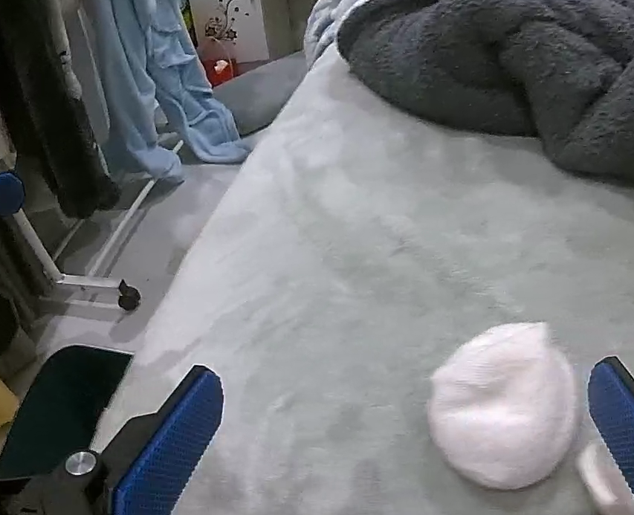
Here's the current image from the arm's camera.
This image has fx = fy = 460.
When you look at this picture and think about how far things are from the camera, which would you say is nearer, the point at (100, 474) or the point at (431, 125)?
Pretty sure it's the point at (100, 474).
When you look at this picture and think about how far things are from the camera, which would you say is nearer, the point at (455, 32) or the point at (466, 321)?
Pretty sure it's the point at (466, 321).
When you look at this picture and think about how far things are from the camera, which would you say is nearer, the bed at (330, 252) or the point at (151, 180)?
Pretty sure it's the bed at (330, 252).
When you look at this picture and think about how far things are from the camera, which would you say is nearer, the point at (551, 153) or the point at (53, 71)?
Pretty sure it's the point at (551, 153).
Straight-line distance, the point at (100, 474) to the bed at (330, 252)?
Just about 21.8 centimeters.
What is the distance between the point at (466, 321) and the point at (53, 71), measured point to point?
~63.0 centimeters
